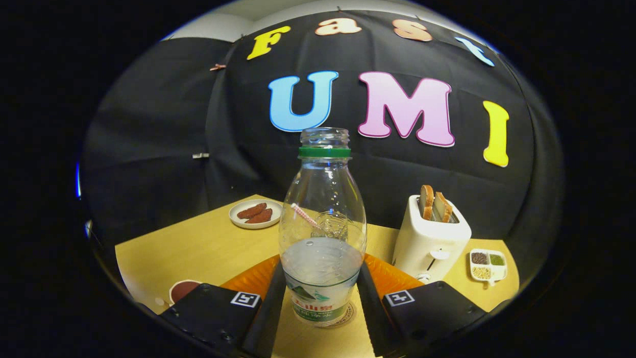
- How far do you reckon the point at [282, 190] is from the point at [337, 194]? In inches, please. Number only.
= 27.0
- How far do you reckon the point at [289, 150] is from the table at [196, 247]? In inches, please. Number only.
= 21.0
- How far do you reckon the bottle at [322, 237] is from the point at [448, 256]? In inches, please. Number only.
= 9.2
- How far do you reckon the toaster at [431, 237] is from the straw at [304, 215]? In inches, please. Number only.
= 8.1
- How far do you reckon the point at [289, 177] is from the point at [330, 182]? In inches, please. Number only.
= 24.8
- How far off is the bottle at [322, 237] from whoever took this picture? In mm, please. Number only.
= 89
